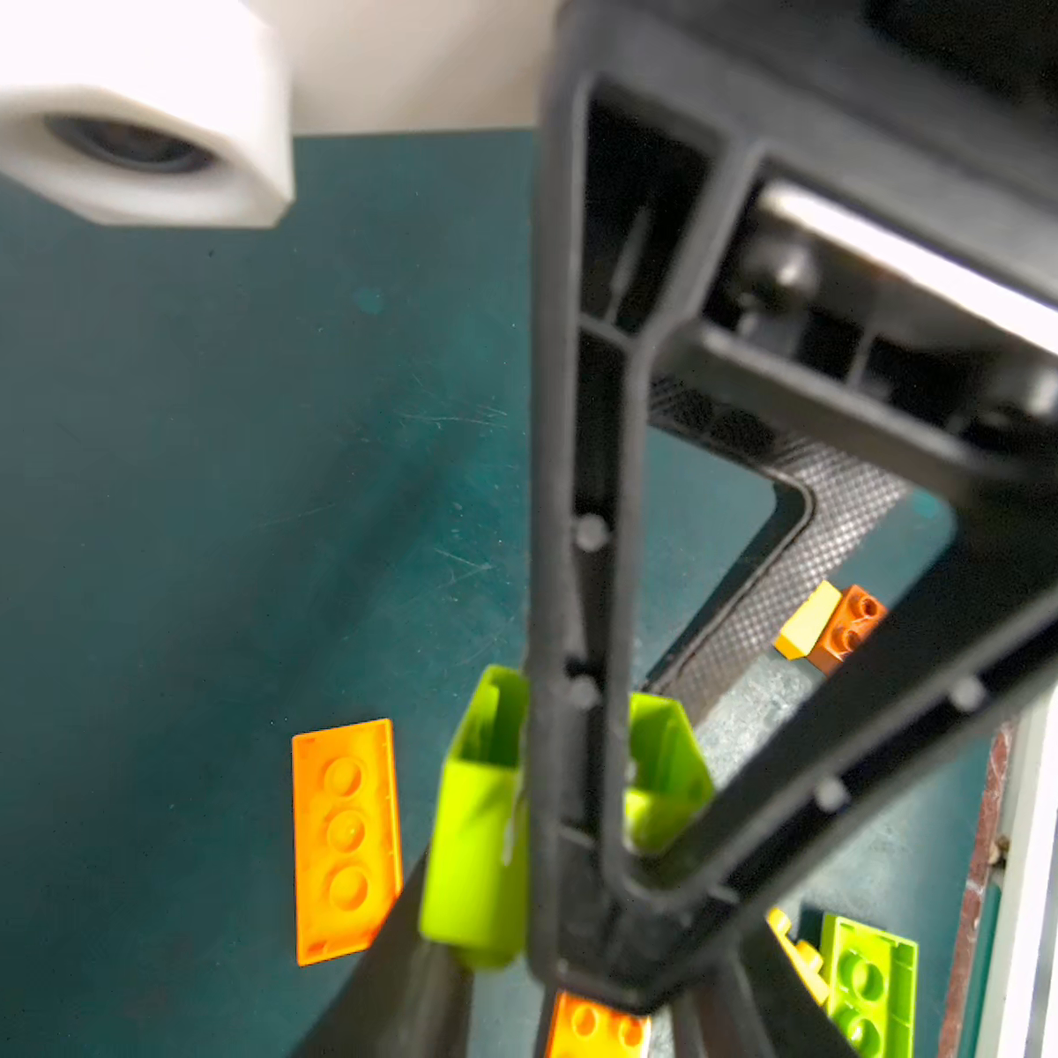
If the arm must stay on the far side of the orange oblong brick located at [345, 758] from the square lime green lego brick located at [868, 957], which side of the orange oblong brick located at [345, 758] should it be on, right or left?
left
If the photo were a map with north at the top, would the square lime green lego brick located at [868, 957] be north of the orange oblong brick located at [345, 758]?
no
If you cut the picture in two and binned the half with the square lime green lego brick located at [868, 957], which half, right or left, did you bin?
right
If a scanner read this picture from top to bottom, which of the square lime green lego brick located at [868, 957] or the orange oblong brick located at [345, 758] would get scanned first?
the orange oblong brick
